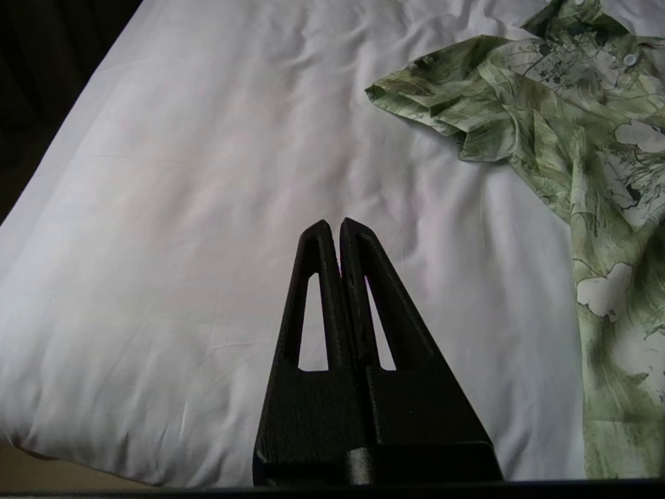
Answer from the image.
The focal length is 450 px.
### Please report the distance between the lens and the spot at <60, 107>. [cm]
146.3 centimetres

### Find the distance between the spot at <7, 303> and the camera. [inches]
12.0 inches

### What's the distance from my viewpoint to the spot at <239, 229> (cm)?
35.8 centimetres

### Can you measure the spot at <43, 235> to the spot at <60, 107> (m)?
1.416 metres

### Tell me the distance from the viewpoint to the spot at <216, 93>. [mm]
463 millimetres

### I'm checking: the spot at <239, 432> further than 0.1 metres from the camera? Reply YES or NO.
YES

